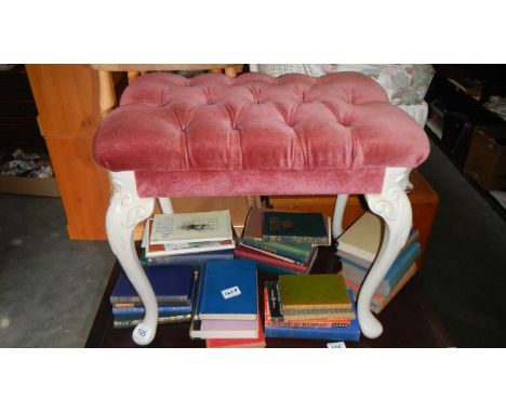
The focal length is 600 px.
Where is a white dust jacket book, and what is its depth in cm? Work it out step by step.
Pixel: (191, 227)
Edges: (152, 229), (230, 225)
Apparent size = sqrt((230 - 152)^2 + (229 - 225)^2) = 78 px
True size: about 17.2 cm
Depth = focal length * true size / apparent size = 600 * 17.2 / 78 = 132.3 cm
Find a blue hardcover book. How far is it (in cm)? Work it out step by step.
Pixel: (187, 258)
Edges: (141, 262), (232, 254)
Apparent size = sqrt((232 - 141)^2 + (262 - 254)^2) = 91 px
True size: about 20.2 cm
Depth = focal length * true size / apparent size = 600 * 20.2 / 91 = 133.2 cm
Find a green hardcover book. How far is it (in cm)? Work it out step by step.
Pixel: (314, 292)
Edges: (279, 291), (347, 293)
Apparent size = sqrt((347 - 279)^2 + (293 - 291)^2) = 68 px
True size: about 13.8 cm
Depth = focal length * true size / apparent size = 600 * 13.8 / 68 = 121.8 cm
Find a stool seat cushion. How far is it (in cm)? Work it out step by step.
Pixel: (256, 134)
Edges: (97, 134), (425, 134)
Apparent size = 425 - 97 = 328 px
True size: about 56.2 cm
Depth = focal length * true size / apparent size = 600 * 56.2 / 328 = 102.8 cm
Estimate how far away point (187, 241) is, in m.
1.288
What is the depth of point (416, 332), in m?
1.243
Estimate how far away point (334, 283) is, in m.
1.232
